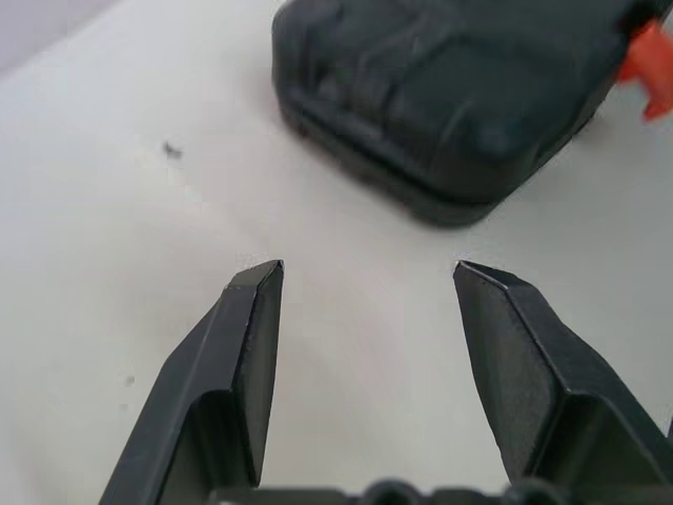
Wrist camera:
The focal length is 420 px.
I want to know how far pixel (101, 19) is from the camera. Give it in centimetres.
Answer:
Pixel (101, 19) lies at roughly 25.7 centimetres from the camera.
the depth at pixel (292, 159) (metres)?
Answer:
Pixel (292, 159) lies at roughly 0.217 metres from the camera.
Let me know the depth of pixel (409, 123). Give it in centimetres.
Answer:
From the viewpoint of this photo, pixel (409, 123) is 17.8 centimetres away.
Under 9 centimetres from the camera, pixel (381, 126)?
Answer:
no
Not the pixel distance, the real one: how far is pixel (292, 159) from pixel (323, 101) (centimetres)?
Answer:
The distance of pixel (292, 159) from pixel (323, 101) is about 3.4 centimetres.
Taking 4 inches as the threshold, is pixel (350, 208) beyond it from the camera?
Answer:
yes
